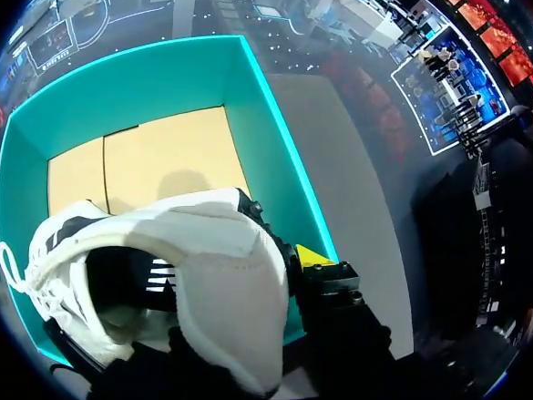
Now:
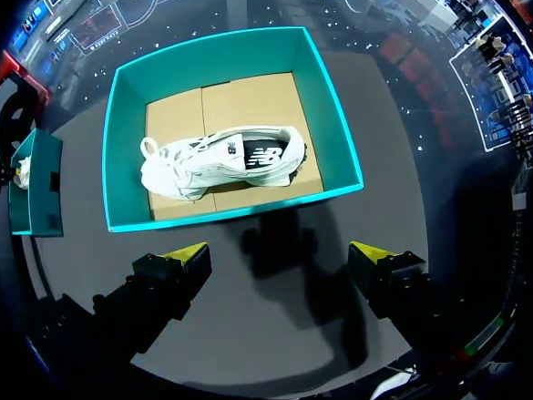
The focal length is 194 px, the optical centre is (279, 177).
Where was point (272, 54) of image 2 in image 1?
[194, 80]
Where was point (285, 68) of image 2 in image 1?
[215, 102]
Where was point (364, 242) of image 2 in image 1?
hidden
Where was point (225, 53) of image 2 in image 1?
[124, 84]
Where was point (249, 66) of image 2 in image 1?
[161, 102]
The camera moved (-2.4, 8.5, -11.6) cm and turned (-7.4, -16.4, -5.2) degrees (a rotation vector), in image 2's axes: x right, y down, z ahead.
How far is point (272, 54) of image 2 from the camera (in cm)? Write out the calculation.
Match in image 1: (194, 80)
Lens distortion: too large to triangulate
Depth by eye ~ 33.4 cm
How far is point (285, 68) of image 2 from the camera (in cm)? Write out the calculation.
Match in image 1: (215, 102)
Lens distortion: too large to triangulate
Depth by eye ~ 38.7 cm
